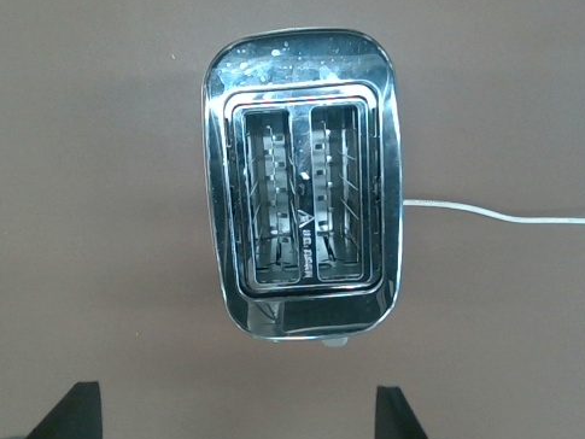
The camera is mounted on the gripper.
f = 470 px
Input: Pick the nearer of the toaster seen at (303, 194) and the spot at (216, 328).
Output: I'd say the toaster seen at (303, 194).
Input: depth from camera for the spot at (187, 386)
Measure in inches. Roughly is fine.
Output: 24 inches or so.
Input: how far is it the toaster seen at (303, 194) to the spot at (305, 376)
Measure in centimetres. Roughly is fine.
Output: Around 31 centimetres.
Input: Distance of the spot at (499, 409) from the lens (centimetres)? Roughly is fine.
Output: The depth is 62 centimetres.
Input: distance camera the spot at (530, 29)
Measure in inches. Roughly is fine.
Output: The depth is 21 inches.
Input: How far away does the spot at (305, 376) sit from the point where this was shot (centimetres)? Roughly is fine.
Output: Close to 60 centimetres.
